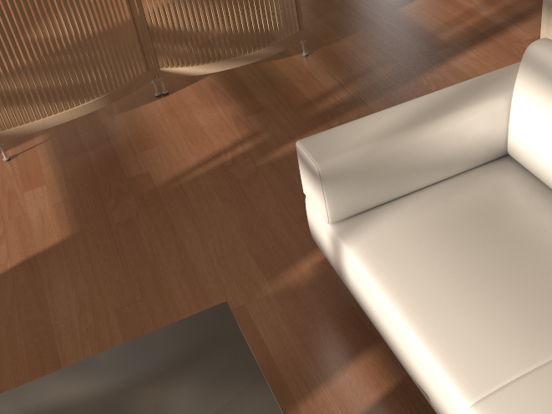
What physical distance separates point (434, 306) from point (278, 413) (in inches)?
17.9

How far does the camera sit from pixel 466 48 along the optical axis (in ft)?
11.6

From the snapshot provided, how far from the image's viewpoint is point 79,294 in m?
2.63

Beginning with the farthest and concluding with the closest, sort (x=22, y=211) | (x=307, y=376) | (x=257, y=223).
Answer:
(x=22, y=211) > (x=257, y=223) > (x=307, y=376)

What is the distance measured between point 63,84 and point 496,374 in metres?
2.35

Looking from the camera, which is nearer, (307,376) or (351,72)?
(307,376)

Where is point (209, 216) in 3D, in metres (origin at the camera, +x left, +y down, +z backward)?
(0.25, 0.04, -2.85)

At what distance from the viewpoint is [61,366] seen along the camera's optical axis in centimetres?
239

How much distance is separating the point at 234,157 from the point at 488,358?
1693 millimetres

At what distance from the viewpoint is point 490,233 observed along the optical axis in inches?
77.4

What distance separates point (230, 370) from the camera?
1.88 meters

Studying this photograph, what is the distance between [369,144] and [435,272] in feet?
1.35

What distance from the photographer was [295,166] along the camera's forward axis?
9.88 feet

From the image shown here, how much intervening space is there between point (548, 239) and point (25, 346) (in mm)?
1665

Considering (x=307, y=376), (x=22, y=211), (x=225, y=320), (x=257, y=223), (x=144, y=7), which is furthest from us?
(x=144, y=7)

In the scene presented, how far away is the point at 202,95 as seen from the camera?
357 cm

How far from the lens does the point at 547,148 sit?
202 centimetres

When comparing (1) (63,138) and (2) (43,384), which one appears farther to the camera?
(1) (63,138)

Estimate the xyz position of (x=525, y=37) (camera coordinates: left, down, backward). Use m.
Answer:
(-1.23, -0.83, -3.54)

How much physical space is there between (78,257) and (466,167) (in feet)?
4.76

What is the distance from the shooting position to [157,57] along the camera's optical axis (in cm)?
349

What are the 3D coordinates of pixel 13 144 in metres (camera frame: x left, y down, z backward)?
(1.20, -0.29, -3.47)

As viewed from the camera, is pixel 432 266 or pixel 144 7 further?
pixel 144 7
